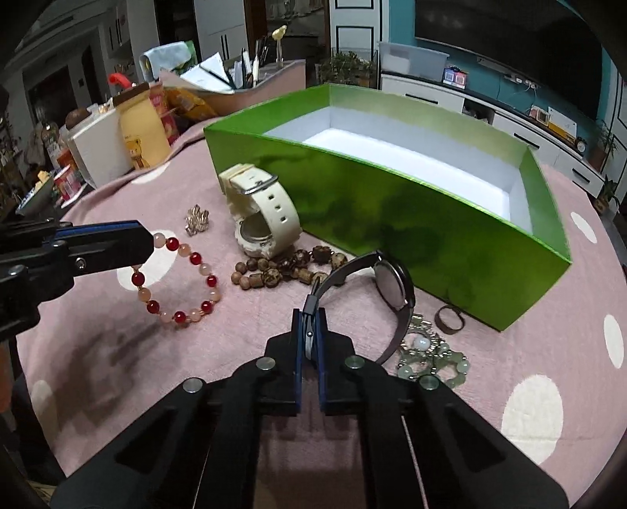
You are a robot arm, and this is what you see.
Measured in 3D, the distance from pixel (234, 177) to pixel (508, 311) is 19 centimetres.
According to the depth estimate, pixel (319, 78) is 158 centimetres from the camera.
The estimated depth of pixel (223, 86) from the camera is 33 centimetres.
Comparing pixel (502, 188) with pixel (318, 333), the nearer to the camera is pixel (318, 333).
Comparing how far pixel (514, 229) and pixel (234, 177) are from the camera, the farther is pixel (234, 177).
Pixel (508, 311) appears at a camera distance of 11 centimetres.
